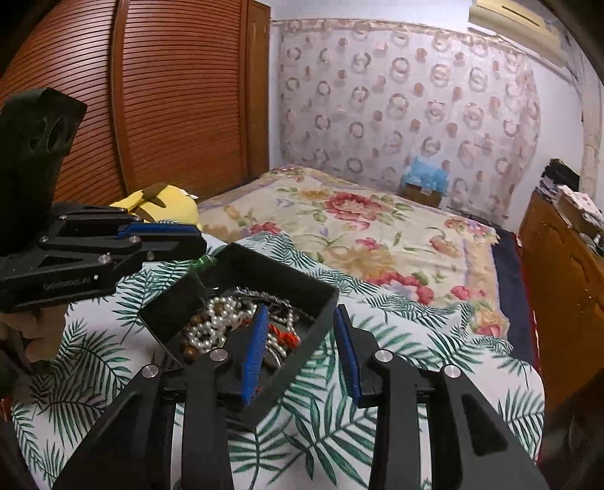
The range from the camera to the slatted wardrobe at [170, 94] is 676 mm.
Measured from the camera, the palm-leaf cloth at [340, 415] is 152 mm away.
In this image, the depth of the black box at [302, 290] is roughly 207 mm.
